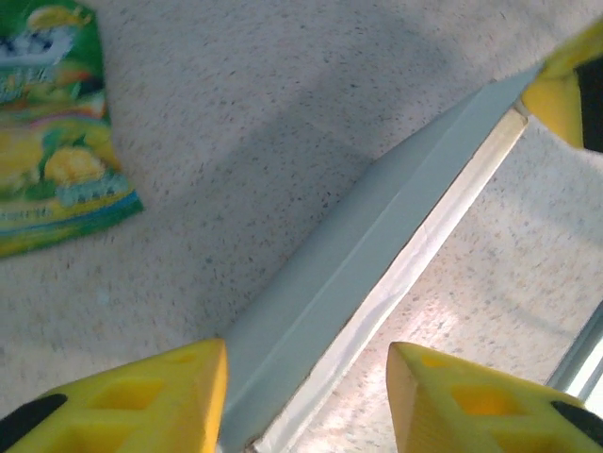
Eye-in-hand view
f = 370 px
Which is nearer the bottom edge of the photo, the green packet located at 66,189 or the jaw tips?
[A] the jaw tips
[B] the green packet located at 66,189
A
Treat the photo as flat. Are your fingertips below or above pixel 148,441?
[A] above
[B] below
A
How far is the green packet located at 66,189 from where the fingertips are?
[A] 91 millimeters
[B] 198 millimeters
B
